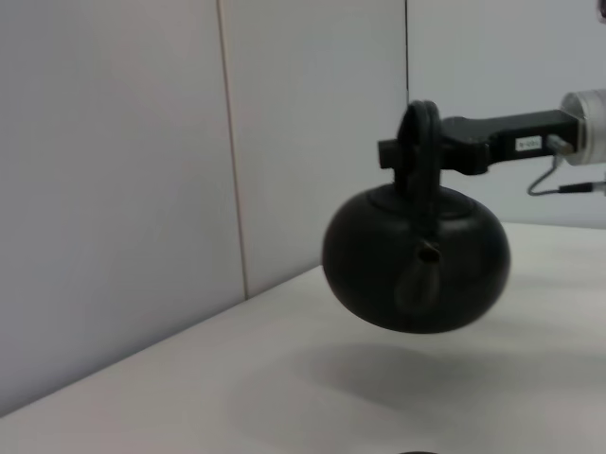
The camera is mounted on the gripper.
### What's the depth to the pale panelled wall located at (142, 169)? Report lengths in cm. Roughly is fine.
51 cm

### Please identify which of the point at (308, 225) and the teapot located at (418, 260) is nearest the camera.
the teapot located at (418, 260)

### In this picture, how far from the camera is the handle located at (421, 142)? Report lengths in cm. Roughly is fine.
34 cm

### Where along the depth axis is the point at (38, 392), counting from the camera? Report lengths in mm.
458 mm

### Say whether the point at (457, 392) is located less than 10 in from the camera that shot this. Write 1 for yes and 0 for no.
0

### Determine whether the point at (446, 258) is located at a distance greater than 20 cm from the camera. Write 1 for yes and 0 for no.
1

